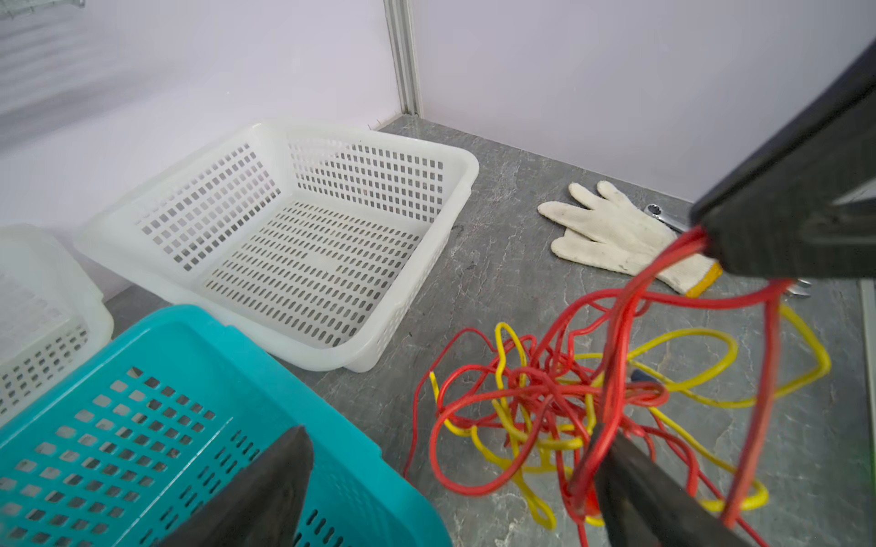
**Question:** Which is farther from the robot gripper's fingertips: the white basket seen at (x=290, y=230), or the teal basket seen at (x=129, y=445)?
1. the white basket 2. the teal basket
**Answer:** 1

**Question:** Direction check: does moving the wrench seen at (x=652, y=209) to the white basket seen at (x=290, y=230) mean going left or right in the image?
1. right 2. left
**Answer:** 2

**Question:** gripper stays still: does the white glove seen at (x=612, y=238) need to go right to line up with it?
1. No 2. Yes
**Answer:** 1

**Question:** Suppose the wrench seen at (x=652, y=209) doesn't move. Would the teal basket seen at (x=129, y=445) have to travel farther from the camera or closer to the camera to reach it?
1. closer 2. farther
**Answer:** 2

